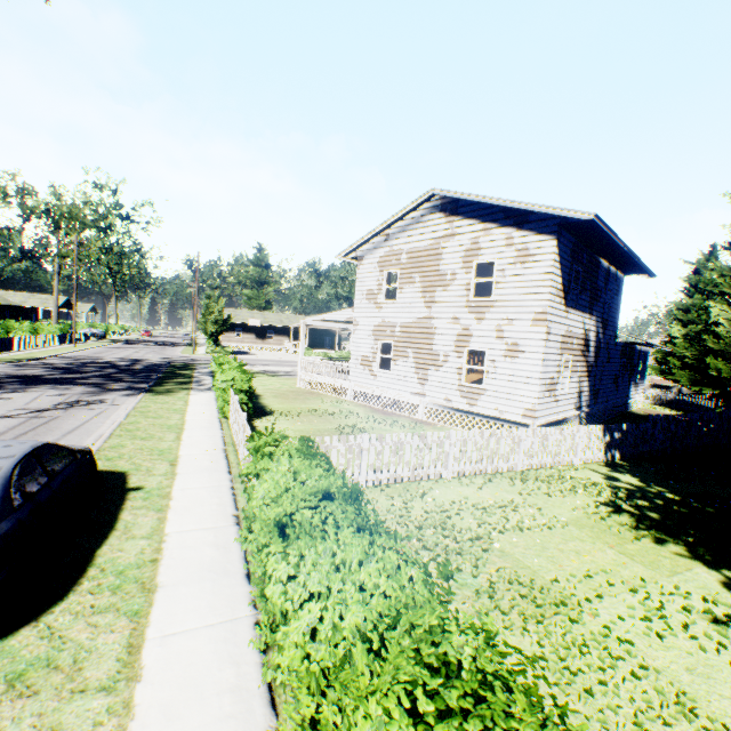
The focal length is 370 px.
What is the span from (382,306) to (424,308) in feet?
8.81

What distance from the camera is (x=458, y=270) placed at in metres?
15.4

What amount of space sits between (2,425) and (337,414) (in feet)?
36.9

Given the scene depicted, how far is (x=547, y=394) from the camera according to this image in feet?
45.1

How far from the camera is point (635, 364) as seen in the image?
24297 millimetres

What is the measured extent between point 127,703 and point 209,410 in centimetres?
1246

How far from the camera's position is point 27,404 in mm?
13969

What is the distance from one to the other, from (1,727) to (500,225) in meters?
16.2

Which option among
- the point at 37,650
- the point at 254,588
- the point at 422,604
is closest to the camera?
the point at 422,604

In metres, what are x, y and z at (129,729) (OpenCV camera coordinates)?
(-1.99, 3.08, 3.09)

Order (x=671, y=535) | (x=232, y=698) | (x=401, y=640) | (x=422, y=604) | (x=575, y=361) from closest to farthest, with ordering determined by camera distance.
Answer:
(x=401, y=640) → (x=422, y=604) → (x=232, y=698) → (x=671, y=535) → (x=575, y=361)

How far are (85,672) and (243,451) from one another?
5.51 meters

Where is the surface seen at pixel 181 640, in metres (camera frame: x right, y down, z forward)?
(-2.02, 3.01, 4.00)

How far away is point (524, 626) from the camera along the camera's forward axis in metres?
4.69

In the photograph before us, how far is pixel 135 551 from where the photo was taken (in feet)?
17.9

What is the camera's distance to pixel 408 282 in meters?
17.4

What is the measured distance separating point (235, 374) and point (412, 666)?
13176mm

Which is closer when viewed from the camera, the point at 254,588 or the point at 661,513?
the point at 254,588

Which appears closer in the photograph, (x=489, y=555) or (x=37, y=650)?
(x=37, y=650)

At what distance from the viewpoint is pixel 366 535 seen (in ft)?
11.2

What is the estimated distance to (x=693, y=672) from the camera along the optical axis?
4.21 m

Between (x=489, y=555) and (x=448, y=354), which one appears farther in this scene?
(x=448, y=354)

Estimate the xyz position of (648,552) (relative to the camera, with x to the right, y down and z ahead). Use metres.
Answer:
(5.24, 3.46, 6.77)
